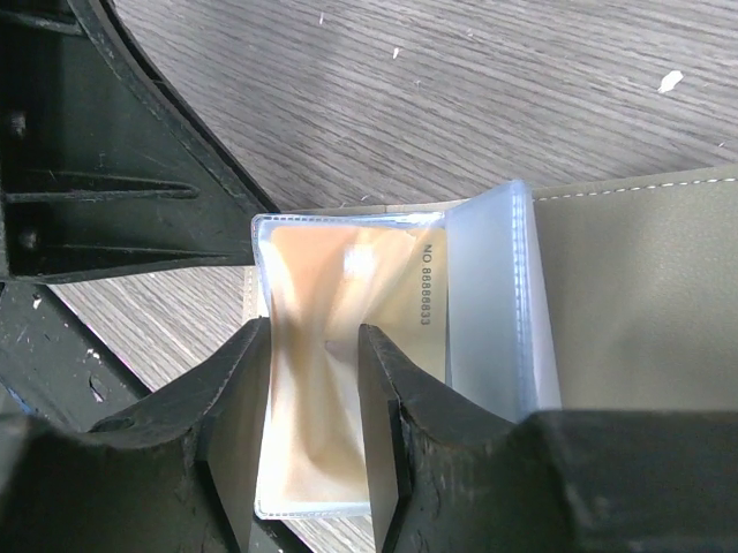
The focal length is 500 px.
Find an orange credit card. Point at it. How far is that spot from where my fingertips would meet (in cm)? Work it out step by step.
Where the fingertips would meet: pixel (309, 334), depth: about 14.9 cm
Orange credit card: pixel (347, 282), depth: about 15.4 cm
Forward = object depth - fingertip depth = 15.4 - 14.9 = 0.5 cm
Right of the fingertips: about 1.2 cm
Down from the fingertips: about -1.5 cm
Straight-line distance = sqrt(forward^2 + right^2 + down^2) = sqrt(0.5^2 + 1.2^2 + (-1.5)^2) = 2.0 cm
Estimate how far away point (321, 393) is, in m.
0.155
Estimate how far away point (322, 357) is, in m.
0.155
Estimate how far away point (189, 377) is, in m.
0.100
